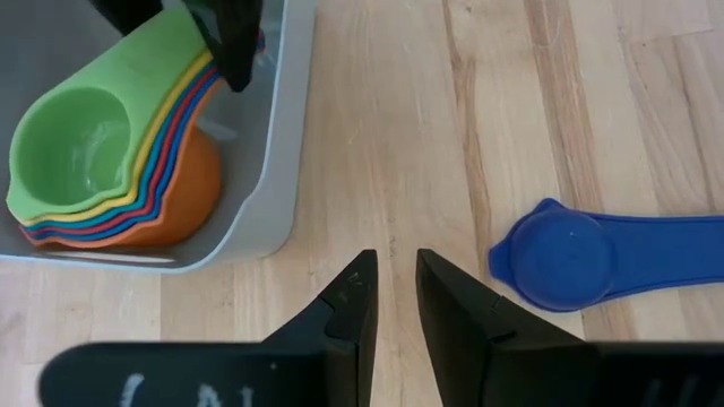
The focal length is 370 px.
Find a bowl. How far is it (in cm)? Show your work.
Location: (74, 150)
Opposite edges: (7, 198), (181, 75)
Apparent span = sqrt((181 - 7)^2 + (198 - 75)^2) = 213 px
Real span ≈ 9.2 cm
Depth = focal length * real span / apparent span = 370 * 9.2 / 213 = 16.0 cm
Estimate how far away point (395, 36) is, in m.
0.223
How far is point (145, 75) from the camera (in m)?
0.160
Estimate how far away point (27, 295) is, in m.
0.232
